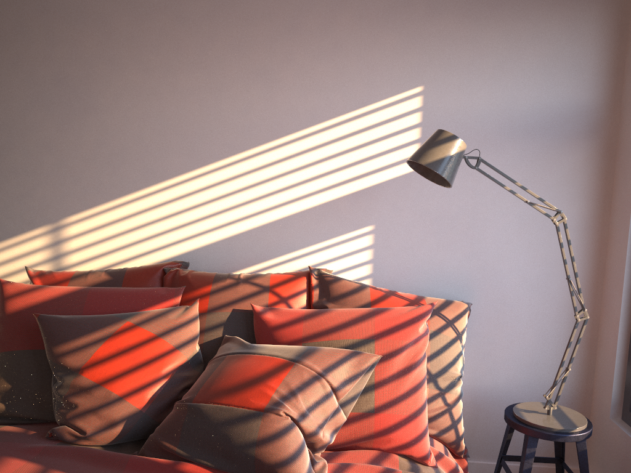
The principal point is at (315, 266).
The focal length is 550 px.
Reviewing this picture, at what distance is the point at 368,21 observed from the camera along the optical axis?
2479 mm

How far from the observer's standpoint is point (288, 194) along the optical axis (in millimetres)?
2609

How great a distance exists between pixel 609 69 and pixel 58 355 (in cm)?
256

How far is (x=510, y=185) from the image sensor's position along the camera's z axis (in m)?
2.51

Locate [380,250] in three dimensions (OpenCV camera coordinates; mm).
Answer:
(310, -77, 2603)

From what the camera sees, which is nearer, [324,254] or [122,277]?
[122,277]

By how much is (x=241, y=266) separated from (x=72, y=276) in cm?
77

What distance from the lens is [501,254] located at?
2559 mm

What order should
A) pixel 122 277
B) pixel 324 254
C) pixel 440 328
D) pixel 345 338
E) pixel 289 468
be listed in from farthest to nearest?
pixel 324 254, pixel 122 277, pixel 440 328, pixel 345 338, pixel 289 468

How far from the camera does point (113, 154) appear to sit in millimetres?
2656

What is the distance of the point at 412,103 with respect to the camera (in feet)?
8.22

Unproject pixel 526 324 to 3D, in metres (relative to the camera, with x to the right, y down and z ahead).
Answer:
(1.00, 0.27, 2.59)

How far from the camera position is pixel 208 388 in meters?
1.78

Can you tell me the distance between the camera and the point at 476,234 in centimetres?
256

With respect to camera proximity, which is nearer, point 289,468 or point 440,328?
point 289,468

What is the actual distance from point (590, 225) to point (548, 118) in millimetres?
528

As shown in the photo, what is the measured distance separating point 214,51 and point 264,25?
26 cm

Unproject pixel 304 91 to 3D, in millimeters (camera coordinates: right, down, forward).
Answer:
(-50, -816, 2542)

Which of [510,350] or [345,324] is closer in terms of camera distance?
[345,324]

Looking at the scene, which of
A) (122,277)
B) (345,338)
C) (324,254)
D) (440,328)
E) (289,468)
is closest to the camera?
(289,468)

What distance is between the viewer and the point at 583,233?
99.0 inches

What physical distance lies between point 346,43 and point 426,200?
2.65 feet

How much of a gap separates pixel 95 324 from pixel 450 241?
1.59 m
